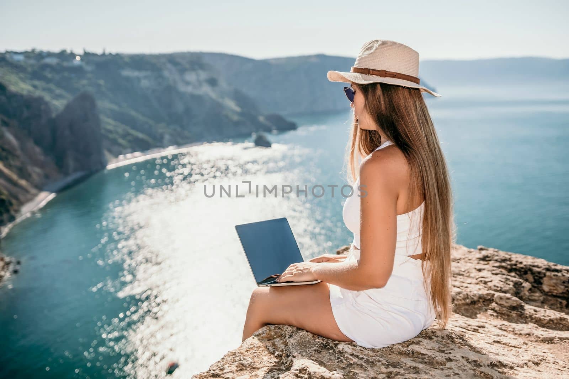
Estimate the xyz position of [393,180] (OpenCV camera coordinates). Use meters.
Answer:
(0.61, -0.05, 2.27)

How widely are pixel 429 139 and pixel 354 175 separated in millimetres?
845

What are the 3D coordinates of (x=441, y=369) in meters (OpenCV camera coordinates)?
(0.98, 1.13, 2.52)

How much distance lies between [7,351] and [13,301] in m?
7.43

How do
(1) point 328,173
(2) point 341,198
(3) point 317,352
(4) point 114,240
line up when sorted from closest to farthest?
1. (3) point 317,352
2. (4) point 114,240
3. (2) point 341,198
4. (1) point 328,173

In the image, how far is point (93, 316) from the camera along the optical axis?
3378 cm

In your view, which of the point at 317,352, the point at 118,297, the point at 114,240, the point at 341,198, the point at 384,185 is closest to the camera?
the point at 384,185

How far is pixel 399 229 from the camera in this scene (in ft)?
8.21

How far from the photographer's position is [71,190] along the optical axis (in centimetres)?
7119

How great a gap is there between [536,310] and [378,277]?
8.67ft

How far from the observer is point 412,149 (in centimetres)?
235

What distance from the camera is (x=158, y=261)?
43.6 metres

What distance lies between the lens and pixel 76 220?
5753cm

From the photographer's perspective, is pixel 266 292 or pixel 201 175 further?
pixel 201 175

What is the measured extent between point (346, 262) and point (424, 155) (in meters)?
0.79

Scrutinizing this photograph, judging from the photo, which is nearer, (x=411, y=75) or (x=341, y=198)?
(x=411, y=75)

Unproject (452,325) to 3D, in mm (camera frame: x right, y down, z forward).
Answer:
(1441, 1163, 3441)

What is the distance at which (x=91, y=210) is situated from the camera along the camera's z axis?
61438mm

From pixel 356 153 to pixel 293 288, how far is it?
3.62 feet

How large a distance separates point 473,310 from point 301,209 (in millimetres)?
52156

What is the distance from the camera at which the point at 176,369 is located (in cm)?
2783

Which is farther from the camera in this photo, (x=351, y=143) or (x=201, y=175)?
(x=201, y=175)

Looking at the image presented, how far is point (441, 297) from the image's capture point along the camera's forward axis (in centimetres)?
277
